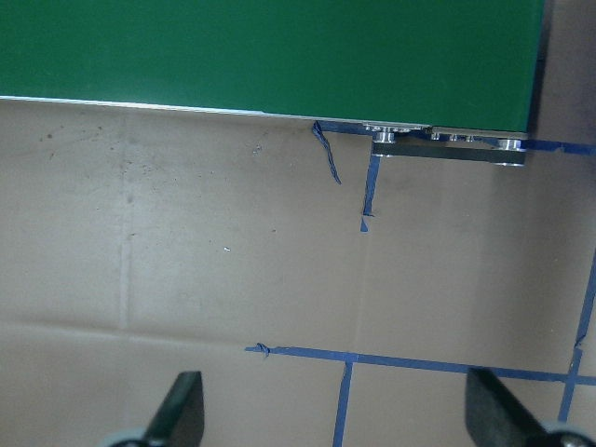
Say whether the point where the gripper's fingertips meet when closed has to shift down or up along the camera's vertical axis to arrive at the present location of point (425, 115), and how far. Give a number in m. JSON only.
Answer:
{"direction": "up", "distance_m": 0.146}

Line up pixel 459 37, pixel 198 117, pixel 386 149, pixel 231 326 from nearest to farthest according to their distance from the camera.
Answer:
pixel 459 37 < pixel 386 149 < pixel 198 117 < pixel 231 326

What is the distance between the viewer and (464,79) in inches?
13.71

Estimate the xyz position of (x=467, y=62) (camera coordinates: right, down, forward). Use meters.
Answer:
(0.134, -0.129, 0.346)

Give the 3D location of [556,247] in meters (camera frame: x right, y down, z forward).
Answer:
(0.260, 0.024, 0.438)

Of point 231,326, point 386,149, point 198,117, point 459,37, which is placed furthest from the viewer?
point 231,326

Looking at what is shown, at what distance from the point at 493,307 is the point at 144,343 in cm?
37.3

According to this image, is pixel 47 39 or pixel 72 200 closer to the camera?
pixel 47 39

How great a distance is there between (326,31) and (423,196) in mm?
186

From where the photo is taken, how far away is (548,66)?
0.410 metres

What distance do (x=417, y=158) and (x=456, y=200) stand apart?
0.191 feet

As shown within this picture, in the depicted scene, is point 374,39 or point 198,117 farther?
point 198,117

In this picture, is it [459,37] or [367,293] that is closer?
[459,37]

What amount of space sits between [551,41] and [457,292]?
10.17 inches

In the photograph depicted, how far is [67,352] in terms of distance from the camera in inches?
18.80

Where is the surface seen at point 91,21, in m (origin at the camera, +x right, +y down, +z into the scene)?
(-0.169, -0.164, 0.351)

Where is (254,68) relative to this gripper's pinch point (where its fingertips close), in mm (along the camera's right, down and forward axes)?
(-49, -184, 192)

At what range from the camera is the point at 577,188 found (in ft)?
1.404

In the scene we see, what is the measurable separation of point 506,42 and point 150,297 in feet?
1.349

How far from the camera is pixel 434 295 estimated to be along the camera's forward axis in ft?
1.481

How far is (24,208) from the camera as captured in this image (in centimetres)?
45.2

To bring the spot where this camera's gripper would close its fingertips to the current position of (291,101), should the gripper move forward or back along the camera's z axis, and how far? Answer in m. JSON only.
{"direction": "forward", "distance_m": 0.195}

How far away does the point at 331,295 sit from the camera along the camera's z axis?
1.495 ft

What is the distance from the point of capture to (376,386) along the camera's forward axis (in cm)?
47.0

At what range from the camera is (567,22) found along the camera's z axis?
403 millimetres

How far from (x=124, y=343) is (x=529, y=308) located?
43.3cm

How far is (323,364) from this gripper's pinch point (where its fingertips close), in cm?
32.3
